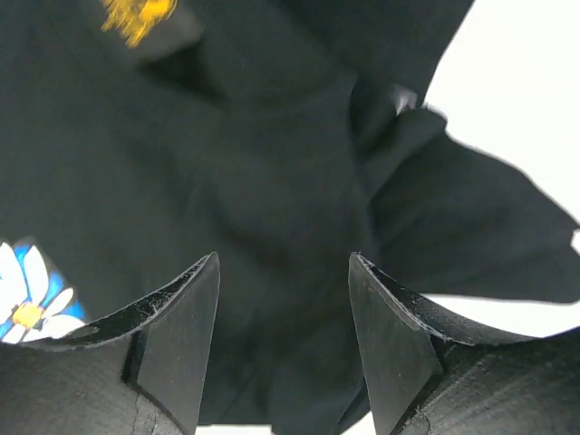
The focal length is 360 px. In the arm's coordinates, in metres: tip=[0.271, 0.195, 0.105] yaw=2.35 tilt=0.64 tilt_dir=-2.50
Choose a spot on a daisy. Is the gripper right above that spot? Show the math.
Daisy: pixel (39, 308)
Spot straight below the gripper: (274, 229)
Gap right in the picture: about -0.139 m
Gap up in the picture: about -0.044 m
Picture right, in the arm's axes = (cos(yaw), sin(yaw)) = (cos(2.35), sin(2.35)) = (-0.703, 0.711)
Picture up, in the arm's axes = (-sin(yaw), cos(yaw)) = (-0.711, -0.703)
Move = gap right * picture right + gap up * picture up = -0.139 * (-0.703, 0.711) + (-0.044) * (-0.711, -0.703) = (0.129, -0.068) m
New position = tip + move = (0.271, 0.195) + (0.129, -0.068) = (0.400, 0.127) m
Length of the move = sqrt(0.129^2 + (-0.068)^2) = 0.146 m
Lined up (within 0.02 m)? 0.146 >= 0.02, so no
